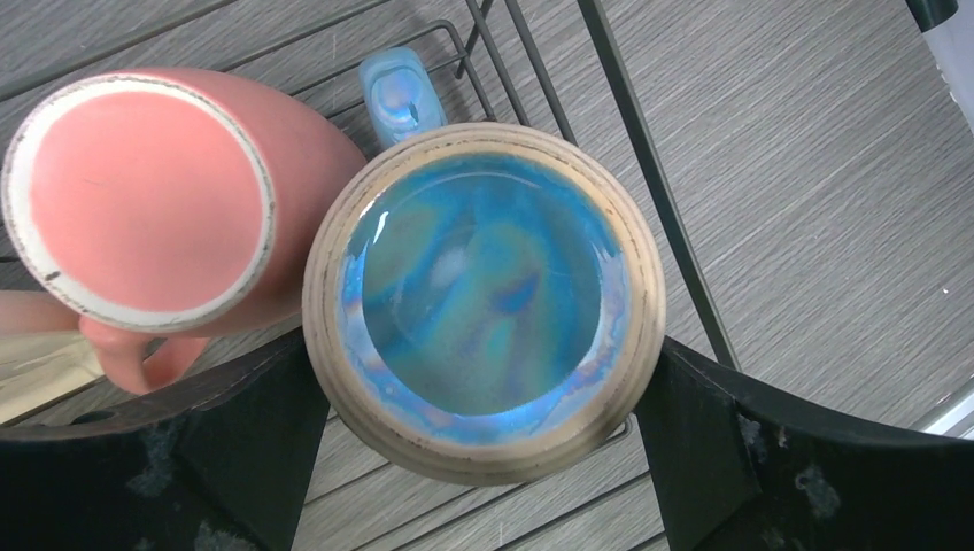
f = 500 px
jaw tip to the pink mug at x=149, y=201 distance (inches): 3.5
